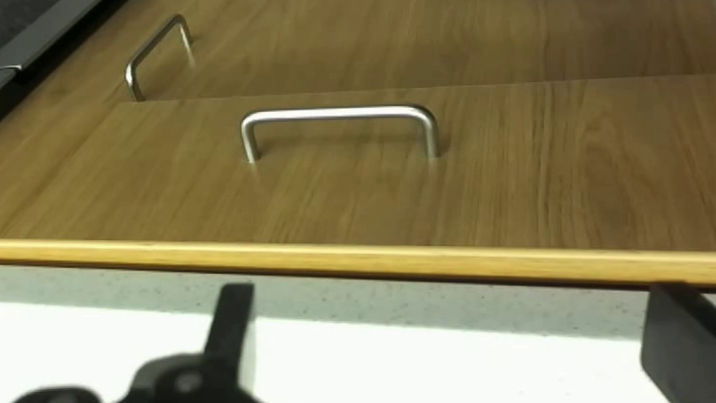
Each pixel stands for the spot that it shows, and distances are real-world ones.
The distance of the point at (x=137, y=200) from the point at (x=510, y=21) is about 32 cm.
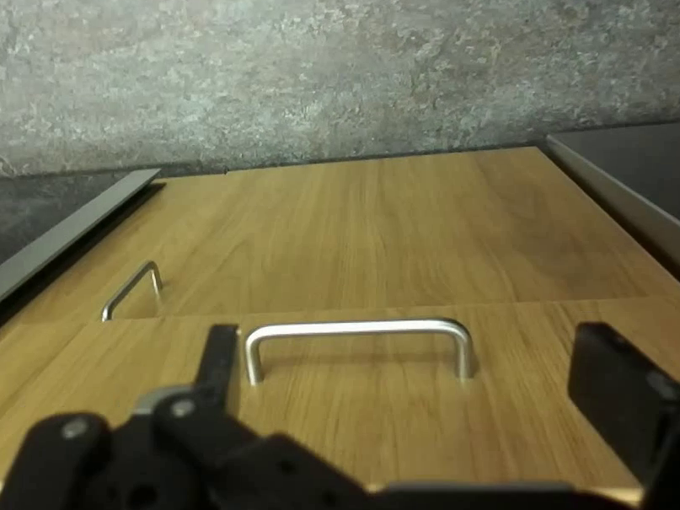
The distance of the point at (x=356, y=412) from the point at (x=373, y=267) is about 28 cm.
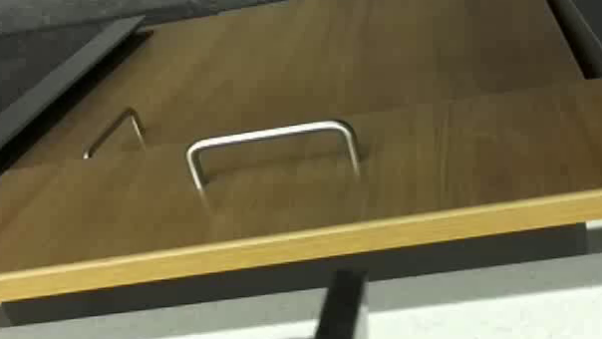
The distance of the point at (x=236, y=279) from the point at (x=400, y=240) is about 10 cm.
